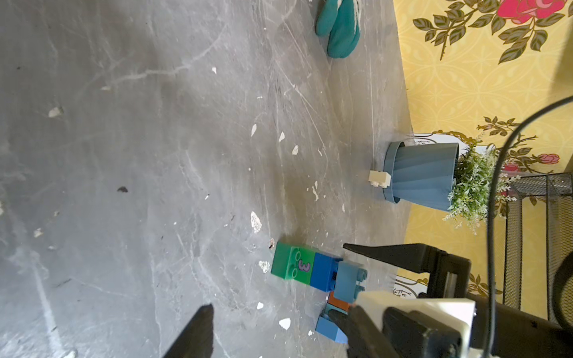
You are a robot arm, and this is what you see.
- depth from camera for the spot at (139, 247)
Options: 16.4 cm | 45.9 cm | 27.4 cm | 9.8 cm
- 16.4 cm
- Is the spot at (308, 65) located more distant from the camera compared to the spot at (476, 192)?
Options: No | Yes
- No
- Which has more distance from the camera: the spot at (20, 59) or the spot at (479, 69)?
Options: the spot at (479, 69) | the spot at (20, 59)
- the spot at (479, 69)
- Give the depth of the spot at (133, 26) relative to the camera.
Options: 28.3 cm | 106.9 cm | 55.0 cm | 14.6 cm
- 14.6 cm
